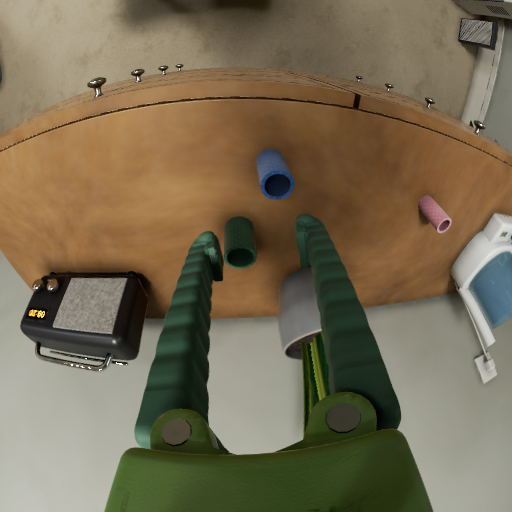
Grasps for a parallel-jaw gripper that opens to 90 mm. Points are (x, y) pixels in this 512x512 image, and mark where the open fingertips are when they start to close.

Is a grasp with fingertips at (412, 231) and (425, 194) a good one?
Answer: No

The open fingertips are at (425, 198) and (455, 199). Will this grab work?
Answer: No

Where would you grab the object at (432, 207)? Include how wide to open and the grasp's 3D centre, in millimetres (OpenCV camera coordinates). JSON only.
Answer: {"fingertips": [[423, 224], [444, 202]], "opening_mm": 54, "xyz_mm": [296, -70, 318]}

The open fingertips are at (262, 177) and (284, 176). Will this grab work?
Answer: No

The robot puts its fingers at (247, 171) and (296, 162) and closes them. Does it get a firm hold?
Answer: Yes

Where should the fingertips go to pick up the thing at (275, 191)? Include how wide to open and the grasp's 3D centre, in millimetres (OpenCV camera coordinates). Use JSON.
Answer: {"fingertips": [[249, 180], [297, 166]], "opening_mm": 57, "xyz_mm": [20, -94, 261]}

